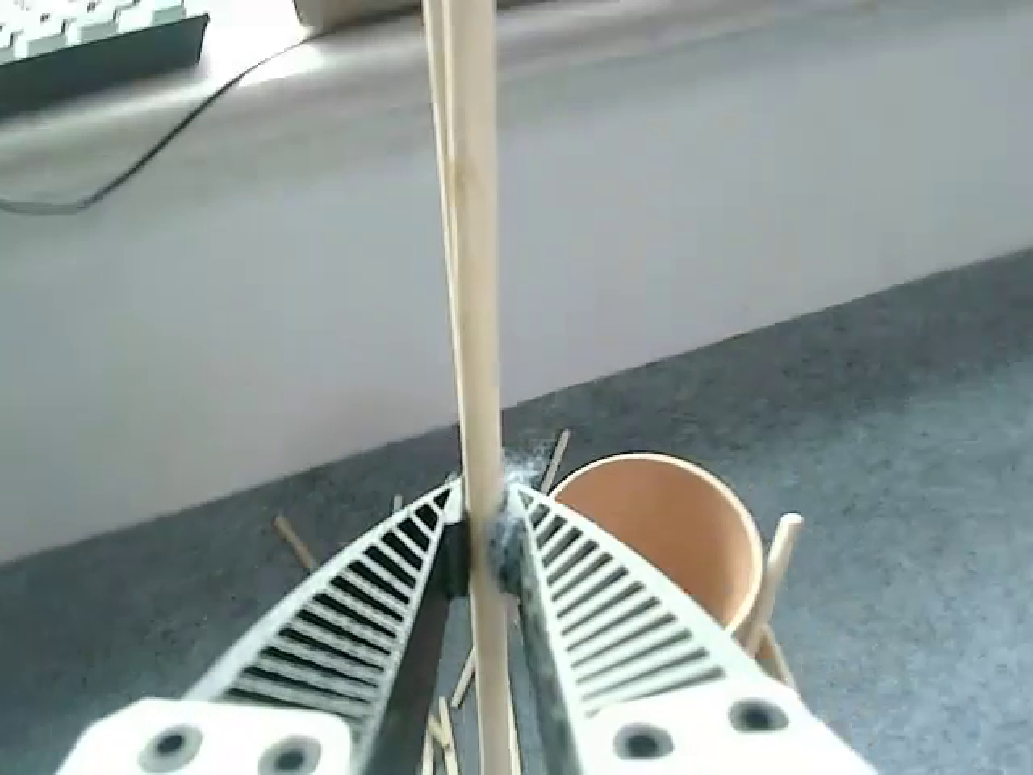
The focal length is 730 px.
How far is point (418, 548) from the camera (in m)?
0.12
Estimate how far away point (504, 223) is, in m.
0.43
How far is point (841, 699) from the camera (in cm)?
37.2
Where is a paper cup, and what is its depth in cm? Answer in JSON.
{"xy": [670, 535], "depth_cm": 27.8}
